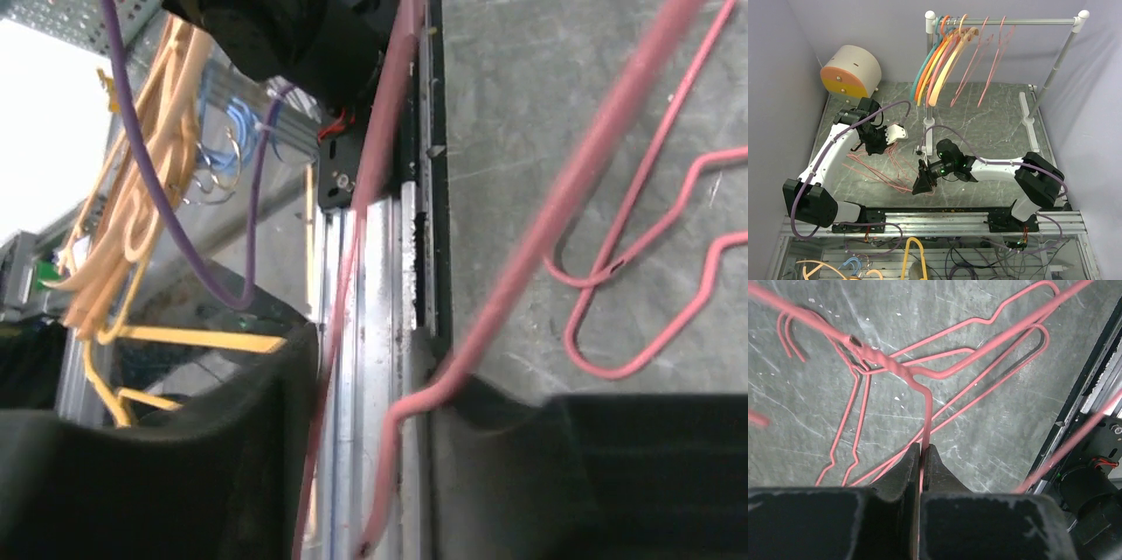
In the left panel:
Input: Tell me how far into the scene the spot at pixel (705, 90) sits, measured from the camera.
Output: 198 millimetres
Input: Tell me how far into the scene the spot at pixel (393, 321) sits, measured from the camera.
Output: 279 millimetres
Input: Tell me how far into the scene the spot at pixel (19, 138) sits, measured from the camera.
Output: 750 millimetres
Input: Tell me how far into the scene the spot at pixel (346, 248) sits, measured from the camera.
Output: 316 millimetres
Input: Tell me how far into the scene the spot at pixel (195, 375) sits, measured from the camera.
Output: 412 millimetres
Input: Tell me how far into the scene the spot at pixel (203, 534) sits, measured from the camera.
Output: 62 millimetres
